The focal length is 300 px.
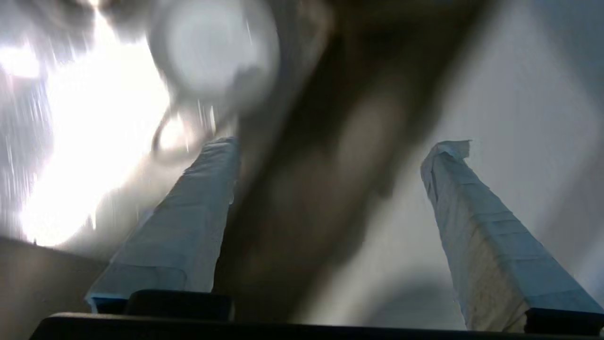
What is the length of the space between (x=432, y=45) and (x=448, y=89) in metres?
0.047

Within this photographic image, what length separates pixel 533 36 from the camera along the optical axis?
0.644ft

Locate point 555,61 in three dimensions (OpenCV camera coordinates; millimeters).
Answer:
(174, -76, 209)

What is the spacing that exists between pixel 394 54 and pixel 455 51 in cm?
5.9

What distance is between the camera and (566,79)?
0.713 ft

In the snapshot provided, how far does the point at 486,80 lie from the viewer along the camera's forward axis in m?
0.195

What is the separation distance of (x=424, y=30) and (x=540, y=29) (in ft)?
0.243

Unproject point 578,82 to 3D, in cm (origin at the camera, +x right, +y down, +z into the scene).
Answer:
(20.2, -6.5, 22.2)

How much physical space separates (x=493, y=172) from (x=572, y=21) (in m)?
0.111

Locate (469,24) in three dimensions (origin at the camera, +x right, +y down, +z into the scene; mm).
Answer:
(112, -99, 204)

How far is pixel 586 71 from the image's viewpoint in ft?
0.728

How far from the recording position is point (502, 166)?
0.220 m

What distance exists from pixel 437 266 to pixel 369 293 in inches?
2.18

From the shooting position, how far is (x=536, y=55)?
0.662ft

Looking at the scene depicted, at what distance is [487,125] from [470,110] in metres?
0.019

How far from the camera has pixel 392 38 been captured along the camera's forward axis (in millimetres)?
263

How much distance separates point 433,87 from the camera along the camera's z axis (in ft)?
0.712

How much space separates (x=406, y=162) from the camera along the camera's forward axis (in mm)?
229
